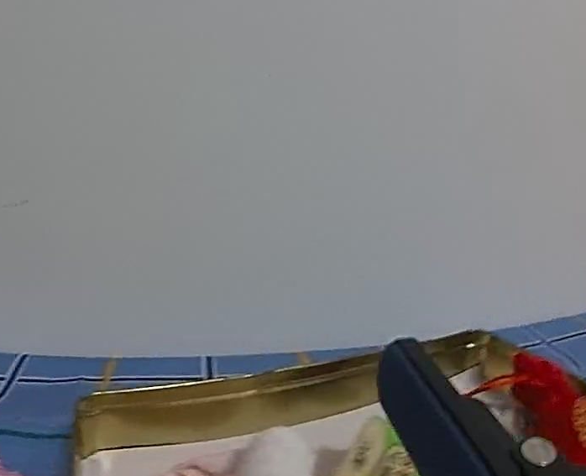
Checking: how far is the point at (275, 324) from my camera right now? 392 mm
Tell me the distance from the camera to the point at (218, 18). 321 mm
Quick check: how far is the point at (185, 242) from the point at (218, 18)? 159 mm
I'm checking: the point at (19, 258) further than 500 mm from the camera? no
